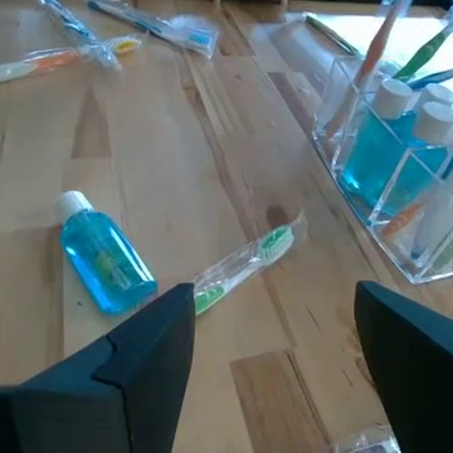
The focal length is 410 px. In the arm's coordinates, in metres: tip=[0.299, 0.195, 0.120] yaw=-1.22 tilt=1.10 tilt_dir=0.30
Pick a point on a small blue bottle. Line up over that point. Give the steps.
Small blue bottle: at (102, 256)
Spot straight below the gripper: (239, 432)
Gap right in the image ≈ -0.083 m
Gap up in the image ≈ 0.087 m
Image right, in the arm's axes = (cos(yaw), sin(yaw)) = (cos(-1.22), sin(-1.22)) = (0.344, -0.939)
Image up, in the arm's axes = (-sin(yaw), cos(yaw)) = (0.939, 0.344)
Move = gap right × image right + gap up × image up = -0.083 × (0.344, -0.939) + 0.087 × (0.939, 0.344) = (0.053, 0.108) m
New position = tip + move = (0.299, 0.195) + (0.053, 0.108) = (0.352, 0.303) m
Distance to move = √(0.053² + 0.108²) = 0.120 m
Lined up to begin with (within 0.02 m)? 0.120 ≥ 0.02, so no
